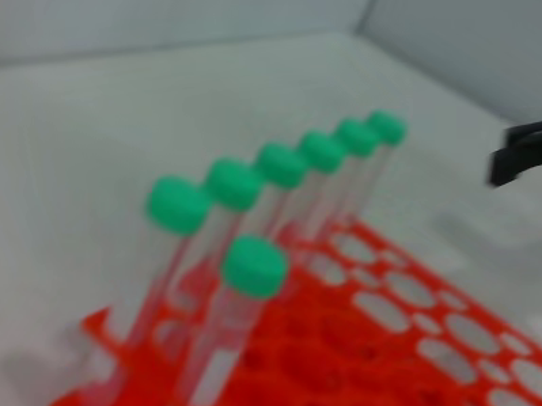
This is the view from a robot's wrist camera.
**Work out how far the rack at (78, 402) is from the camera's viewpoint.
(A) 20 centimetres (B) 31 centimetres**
(B) 31 centimetres

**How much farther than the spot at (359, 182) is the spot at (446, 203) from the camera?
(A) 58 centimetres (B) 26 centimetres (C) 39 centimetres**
(B) 26 centimetres

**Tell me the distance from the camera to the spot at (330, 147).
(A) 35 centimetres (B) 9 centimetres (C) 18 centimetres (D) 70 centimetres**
(A) 35 centimetres

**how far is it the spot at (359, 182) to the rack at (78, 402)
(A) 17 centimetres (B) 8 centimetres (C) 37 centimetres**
(A) 17 centimetres

